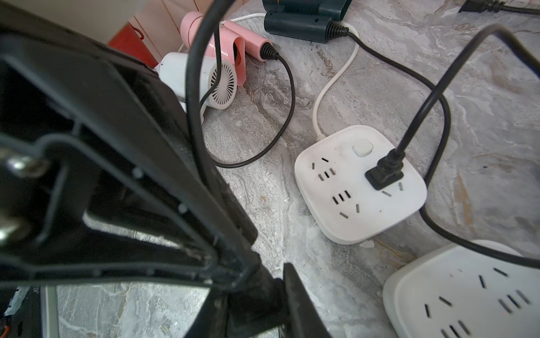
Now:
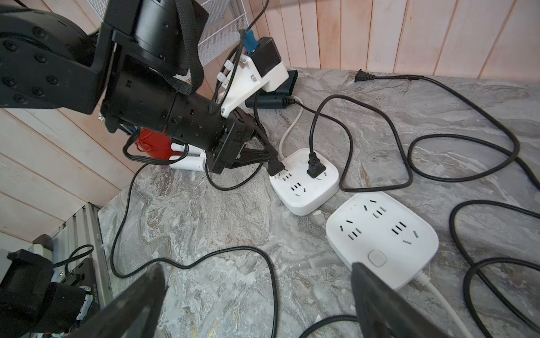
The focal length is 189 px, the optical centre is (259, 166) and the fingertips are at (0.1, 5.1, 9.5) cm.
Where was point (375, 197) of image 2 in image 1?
[506, 265]
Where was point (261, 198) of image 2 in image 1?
[274, 193]
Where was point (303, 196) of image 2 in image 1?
[354, 220]
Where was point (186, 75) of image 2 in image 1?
out of view
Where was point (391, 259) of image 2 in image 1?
out of view
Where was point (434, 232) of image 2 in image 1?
out of view
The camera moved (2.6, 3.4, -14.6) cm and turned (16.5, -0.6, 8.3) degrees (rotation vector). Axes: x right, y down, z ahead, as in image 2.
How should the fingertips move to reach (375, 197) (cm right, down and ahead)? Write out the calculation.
In image 1: (506, 265)
Lens distortion: small
Without the rotation = (506, 265) rotated by (-16.5, 0.6, -8.3) degrees = (580, 302)
Shift in x = 580 - 375 = 205 px
Pixels from centre = 580 - 259 = 321 px
Depth = (focal length * move right - pixels from centre * move ahead) / shift = (189 * 2.6 - 321 * (-14.6)) / 205 = (491.4 - (-4686.6)) / 205 = 5178 / 205 = 25.3 cm
Right of the camera ≈ 15.7 cm
Down from the camera ≈ 3.8 cm
From the fingertips = (right, down, depth) - fingertips = (15.7, 3.8, 25.3) - (0.1, 5.1, 9.5) = (15.6, -1.3, 15.8) cm
Between the fingers? no
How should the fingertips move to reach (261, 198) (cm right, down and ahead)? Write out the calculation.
In image 1: (274, 193)
Lens distortion: small
Without the rotation = (274, 193) rotated by (-16.5, 0.6, -8.3) degrees = (286, 250)
Shift in y = 250 - 198 = 52 px
Pixels from centre = 250 - 166 = 84 px
Depth = (focal length * move down - pixels from centre * move ahead) / shift = (189 * 3.4 - 84 * (-14.6)) / 52 = (642.6 - (-1226.4)) / 52 = 1869 / 52 = 35.9 cm
Right of the camera ≈ 0.4 cm
Down from the camera ≈ 5.7 cm
From the fingertips = (right, down, depth) - fingertips = (0.4, 5.7, 35.9) - (0.1, 5.1, 9.5) = (0.3, 0.6, 26.4) cm
Between the fingers? no
